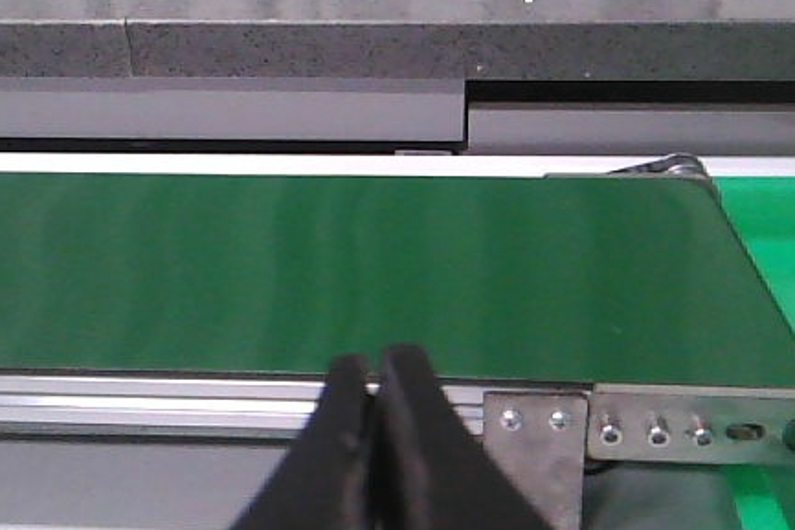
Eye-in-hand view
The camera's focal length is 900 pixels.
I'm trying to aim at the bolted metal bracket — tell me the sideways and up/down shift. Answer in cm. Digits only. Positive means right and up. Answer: (+5.0, -11.1)
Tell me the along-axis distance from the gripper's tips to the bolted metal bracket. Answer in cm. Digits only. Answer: 14.9
